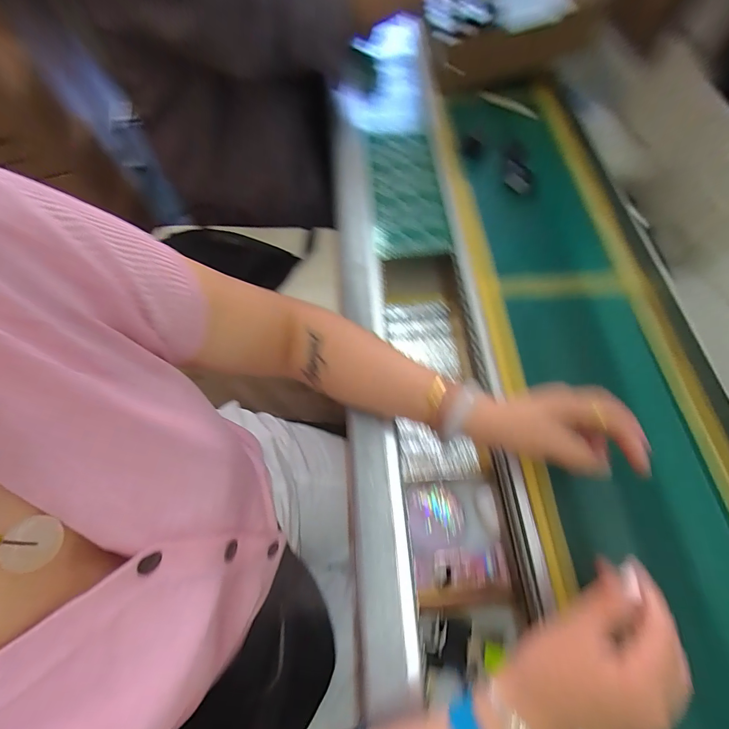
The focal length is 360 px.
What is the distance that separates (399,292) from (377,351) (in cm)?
25.2

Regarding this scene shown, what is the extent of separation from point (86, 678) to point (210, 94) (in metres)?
0.860

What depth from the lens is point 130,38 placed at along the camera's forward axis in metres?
0.646

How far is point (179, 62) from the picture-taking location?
65.4cm

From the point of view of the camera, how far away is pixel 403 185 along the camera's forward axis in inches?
21.54

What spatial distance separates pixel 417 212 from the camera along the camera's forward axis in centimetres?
52.6

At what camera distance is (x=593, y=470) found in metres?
0.279

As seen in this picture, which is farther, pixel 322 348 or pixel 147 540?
pixel 322 348

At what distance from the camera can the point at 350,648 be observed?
0.448 metres

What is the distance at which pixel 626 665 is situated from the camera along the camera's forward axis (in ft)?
0.701

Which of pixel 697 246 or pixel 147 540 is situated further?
pixel 697 246

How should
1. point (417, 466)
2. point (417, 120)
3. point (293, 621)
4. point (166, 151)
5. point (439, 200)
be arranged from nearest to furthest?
point (293, 621)
point (417, 466)
point (439, 200)
point (417, 120)
point (166, 151)

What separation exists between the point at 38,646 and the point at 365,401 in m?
0.264

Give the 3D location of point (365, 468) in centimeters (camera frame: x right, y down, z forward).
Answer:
(0.1, 10.5, 36.8)

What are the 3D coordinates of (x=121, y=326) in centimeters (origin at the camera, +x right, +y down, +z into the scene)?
(-14.8, -2.3, 22.1)

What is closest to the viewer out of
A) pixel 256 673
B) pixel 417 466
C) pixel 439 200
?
pixel 256 673

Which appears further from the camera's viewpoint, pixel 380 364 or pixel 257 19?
pixel 257 19

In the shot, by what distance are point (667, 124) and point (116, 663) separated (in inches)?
36.69

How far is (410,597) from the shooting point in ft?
1.012

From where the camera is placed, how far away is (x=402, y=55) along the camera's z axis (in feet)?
2.665

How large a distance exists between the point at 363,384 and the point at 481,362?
0.153 metres

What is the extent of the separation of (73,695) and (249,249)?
714 mm

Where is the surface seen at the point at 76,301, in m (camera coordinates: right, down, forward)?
(-0.159, -0.035, 0.200)
